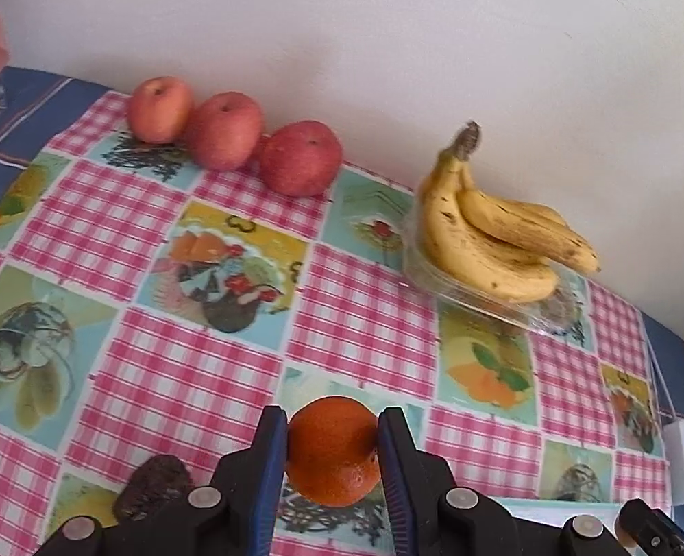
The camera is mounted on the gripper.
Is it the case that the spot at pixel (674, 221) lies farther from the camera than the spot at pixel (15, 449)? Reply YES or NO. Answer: YES
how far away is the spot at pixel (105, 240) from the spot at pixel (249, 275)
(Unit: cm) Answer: 12.5 centimeters
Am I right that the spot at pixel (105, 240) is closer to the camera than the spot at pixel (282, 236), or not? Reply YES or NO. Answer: YES
